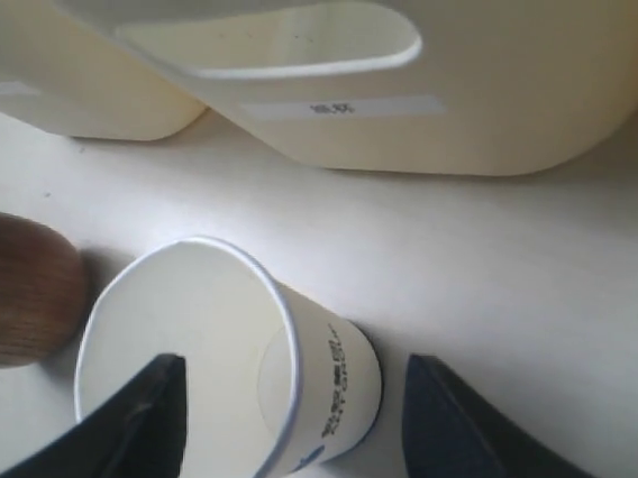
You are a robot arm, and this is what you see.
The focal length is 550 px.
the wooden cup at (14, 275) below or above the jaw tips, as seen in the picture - Above.
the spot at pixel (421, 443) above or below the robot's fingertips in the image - Below.
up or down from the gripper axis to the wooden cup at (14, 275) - Down.
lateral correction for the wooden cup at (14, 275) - Left.
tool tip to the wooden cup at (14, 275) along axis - 4.8 in.
